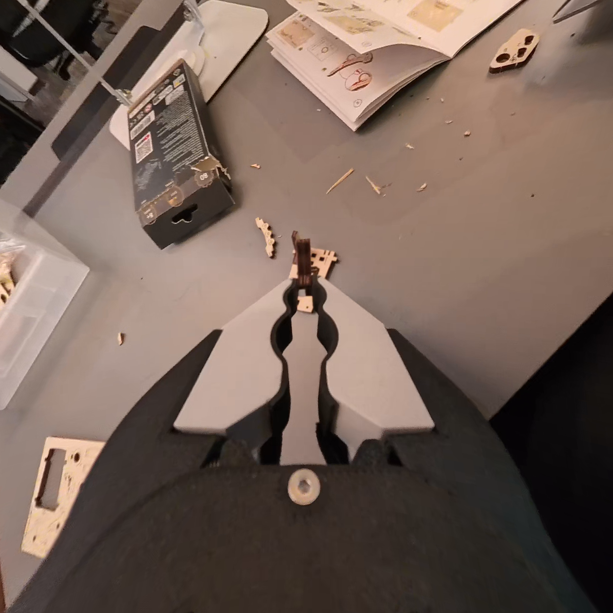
Is the cut-out sheet at <53, 493> nearer than 50 cm to the camera or not? Return a boolean. -> true
Please report the distance between the lens and the black box at <170, 157>. Tell me briefly. -> Maybe 25.2 cm.
pixel <579, 194> further from lens than pixel <385, 90>
Return a boolean. -> false
how about the slotted plate at <323, 261>, is it farther than 8 cm from the camera
Return a boolean. -> true
